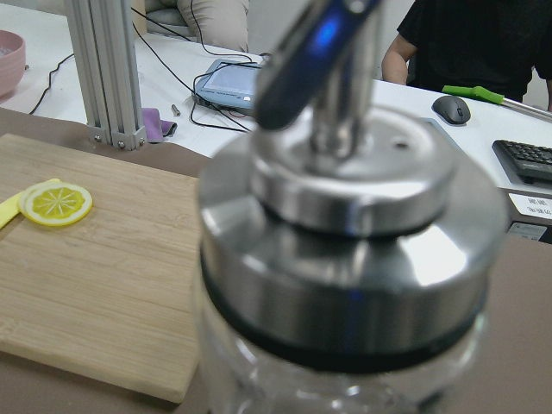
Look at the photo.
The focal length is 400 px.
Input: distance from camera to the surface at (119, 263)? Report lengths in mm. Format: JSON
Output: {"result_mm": 357}
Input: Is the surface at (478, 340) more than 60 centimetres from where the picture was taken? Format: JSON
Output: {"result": false}
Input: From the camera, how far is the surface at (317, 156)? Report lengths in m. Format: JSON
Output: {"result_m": 0.209}
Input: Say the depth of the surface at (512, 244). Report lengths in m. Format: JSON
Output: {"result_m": 0.461}
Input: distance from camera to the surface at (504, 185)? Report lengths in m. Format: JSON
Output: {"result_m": 0.746}
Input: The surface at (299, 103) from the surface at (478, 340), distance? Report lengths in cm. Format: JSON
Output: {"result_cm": 30.8}
